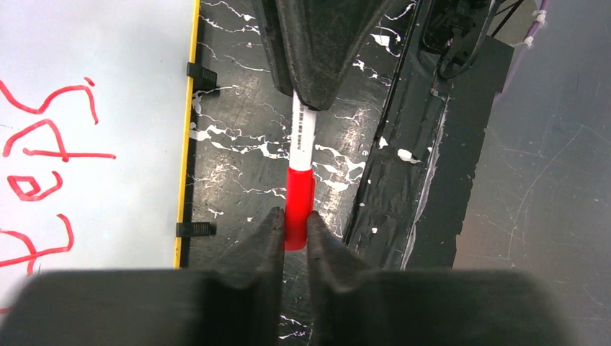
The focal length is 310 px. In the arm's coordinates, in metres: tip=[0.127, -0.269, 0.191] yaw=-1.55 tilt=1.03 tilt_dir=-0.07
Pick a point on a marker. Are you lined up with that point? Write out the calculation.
Marker: pixel (300, 176)
Spot straight below the gripper: (272, 218)
Error right in the image ≈ -0.001 m
Error up in the image ≈ 0.015 m
Image right, in the arm's axes = (cos(yaw), sin(yaw)) = (cos(-1.55), sin(-1.55)) = (0.021, -1.000)
Image up, in the arm's axes = (-sin(yaw), cos(yaw)) = (1.000, 0.021)
Move = error right × image right + error up × image up = -0.001 × (0.021, -1.000) + 0.015 × (1.000, 0.021) = (0.015, 0.001) m
Goal = tip + move = (0.127, -0.269) + (0.015, 0.001) = (0.142, -0.268) m
Length of the move = √(0.015² + 0.001²) = 0.015 m
Lined up (within 0.02 m)? 0.015 < 0.02, so yes
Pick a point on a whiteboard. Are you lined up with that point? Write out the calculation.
Whiteboard: pixel (96, 54)
Spot straight below the gripper: (272, 218)
Error right in the image ≈ -0.135 m
Error up in the image ≈ 0.116 m
Image right, in the arm's axes = (cos(yaw), sin(yaw)) = (cos(-1.55), sin(-1.55)) = (0.021, -1.000)
Image up, in the arm's axes = (-sin(yaw), cos(yaw)) = (1.000, 0.021)
Move = error right × image right + error up × image up = -0.135 × (0.021, -1.000) + 0.116 × (1.000, 0.021) = (0.113, 0.137) m
Goal = tip + move = (0.127, -0.269) + (0.113, 0.137) = (0.240, -0.132) m
Length of the move = √(0.113² + 0.137²) = 0.178 m
Lined up (within 0.02 m)? 0.178 ≥ 0.02, so no
